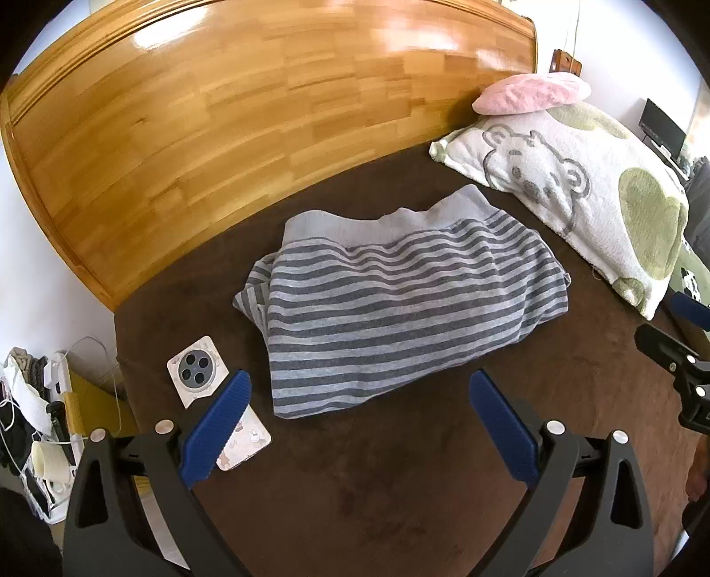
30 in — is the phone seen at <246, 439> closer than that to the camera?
yes
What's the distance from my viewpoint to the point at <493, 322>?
11.1 in
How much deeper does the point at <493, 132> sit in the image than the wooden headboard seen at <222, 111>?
7.3 in
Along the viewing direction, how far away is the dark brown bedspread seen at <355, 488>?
9.6 in
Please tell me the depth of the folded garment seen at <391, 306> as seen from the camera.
10.7 in
